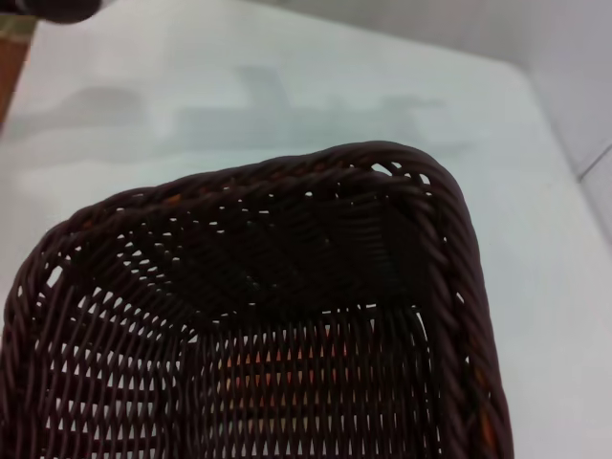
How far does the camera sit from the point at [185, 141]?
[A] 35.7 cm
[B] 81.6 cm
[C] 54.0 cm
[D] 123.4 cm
C
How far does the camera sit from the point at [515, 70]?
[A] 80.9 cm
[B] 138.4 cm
A
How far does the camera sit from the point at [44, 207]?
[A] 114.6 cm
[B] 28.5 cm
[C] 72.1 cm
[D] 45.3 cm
D
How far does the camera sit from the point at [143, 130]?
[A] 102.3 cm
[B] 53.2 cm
B
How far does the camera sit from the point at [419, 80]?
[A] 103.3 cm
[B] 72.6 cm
B
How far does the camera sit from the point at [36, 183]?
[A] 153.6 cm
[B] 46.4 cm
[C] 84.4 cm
B
